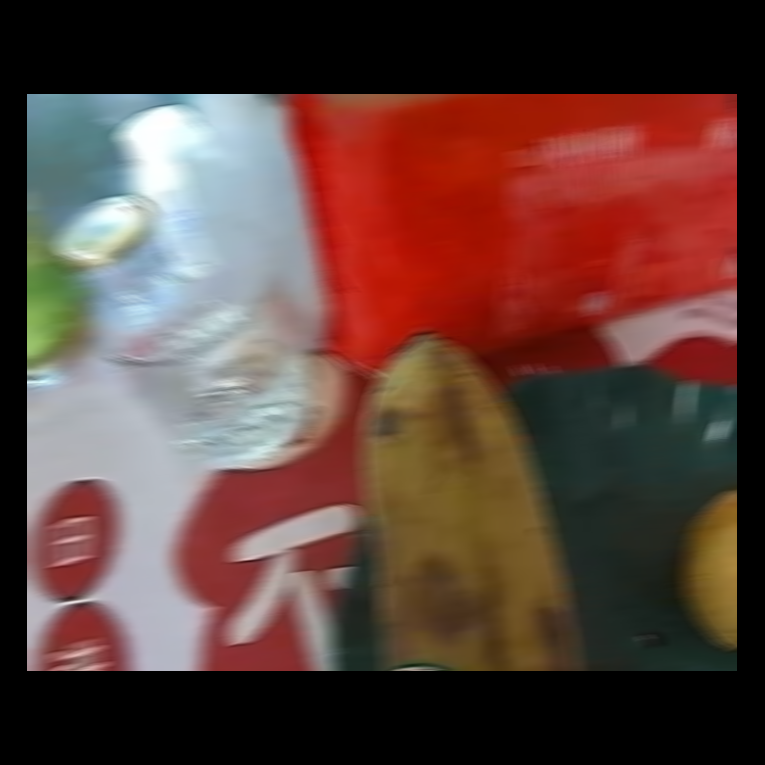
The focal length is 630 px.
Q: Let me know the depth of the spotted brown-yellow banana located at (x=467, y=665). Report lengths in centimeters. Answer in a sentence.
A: From where the picture was taken, the spotted brown-yellow banana located at (x=467, y=665) is about 8.8cm away.
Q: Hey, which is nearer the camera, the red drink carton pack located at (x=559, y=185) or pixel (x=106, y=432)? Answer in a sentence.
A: Comparing the red drink carton pack located at (x=559, y=185) and pixel (x=106, y=432), the smaller distance from the camera belongs to the red drink carton pack located at (x=559, y=185).
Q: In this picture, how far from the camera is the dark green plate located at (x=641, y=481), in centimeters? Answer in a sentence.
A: The z-distance from the camera to the dark green plate located at (x=641, y=481) is 24.6cm.
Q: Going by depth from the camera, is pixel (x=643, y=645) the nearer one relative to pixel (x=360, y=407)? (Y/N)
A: Y.
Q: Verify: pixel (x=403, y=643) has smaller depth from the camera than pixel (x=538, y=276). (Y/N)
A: Y.
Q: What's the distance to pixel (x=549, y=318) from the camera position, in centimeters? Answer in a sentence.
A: From the lens, pixel (x=549, y=318) is about 28.7cm away.
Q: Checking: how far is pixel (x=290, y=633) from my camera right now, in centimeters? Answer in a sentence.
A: Measured from the camera, pixel (x=290, y=633) is 23.7cm away.
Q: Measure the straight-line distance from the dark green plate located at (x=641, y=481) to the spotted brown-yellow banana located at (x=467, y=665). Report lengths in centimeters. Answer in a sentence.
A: The actual distance between the dark green plate located at (x=641, y=481) and the spotted brown-yellow banana located at (x=467, y=665) is close to 18.5cm.
